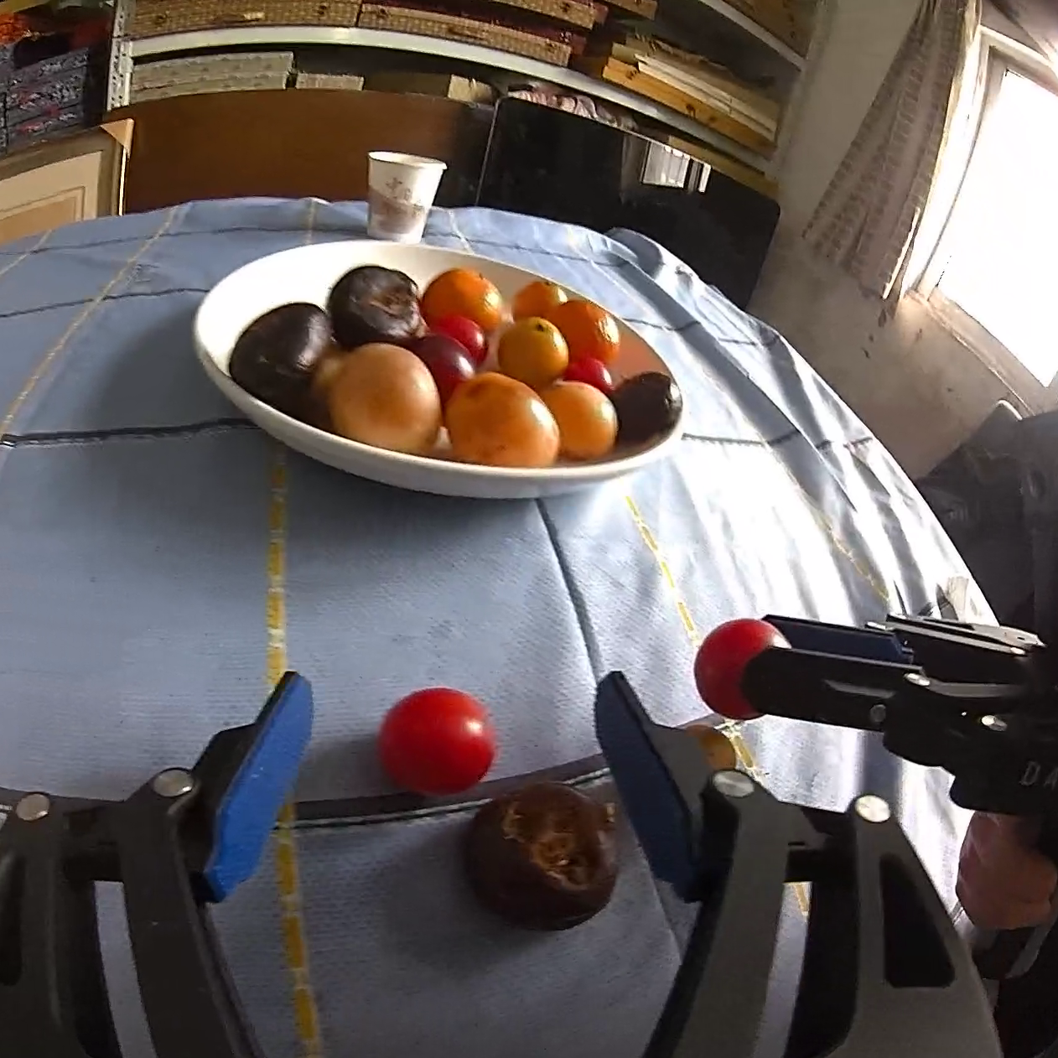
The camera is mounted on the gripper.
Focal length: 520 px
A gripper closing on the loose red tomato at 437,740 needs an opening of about three centimetres.
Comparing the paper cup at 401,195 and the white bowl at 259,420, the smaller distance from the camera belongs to the white bowl.
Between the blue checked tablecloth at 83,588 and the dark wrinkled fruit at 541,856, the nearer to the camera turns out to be the dark wrinkled fruit.
